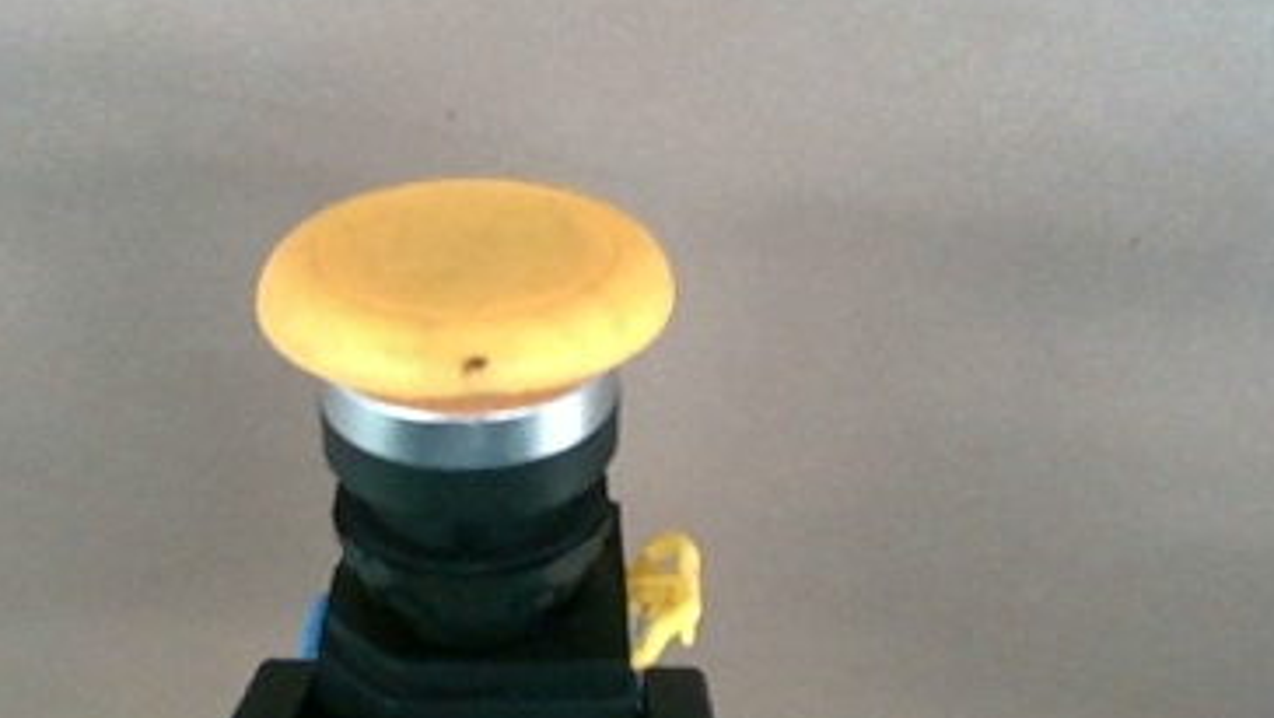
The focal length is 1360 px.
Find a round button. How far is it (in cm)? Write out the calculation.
Location: (449, 292)
Endpoints: (260, 295), (673, 295)
Apparent size = 673 − 260 = 413 px
Actual size ≈ 3.7 cm
Distance = focal length × actual size ÷ apparent size = 1360 × 3.7 ÷ 413 = 12.2 cm
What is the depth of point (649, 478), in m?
0.25
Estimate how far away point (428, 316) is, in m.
0.12
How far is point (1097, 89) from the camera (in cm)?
23.1
